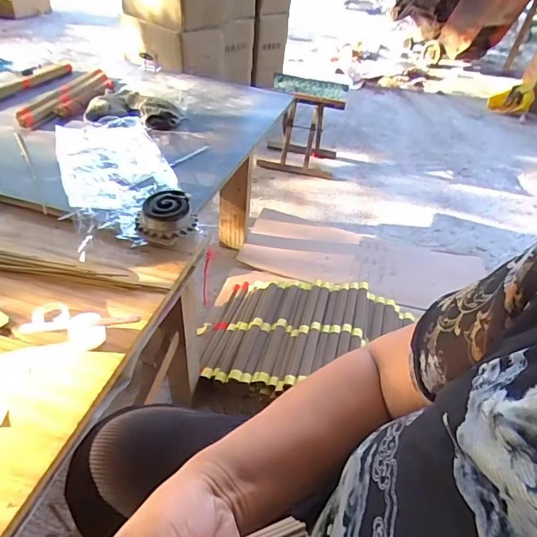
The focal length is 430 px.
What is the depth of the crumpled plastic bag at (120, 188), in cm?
73.6
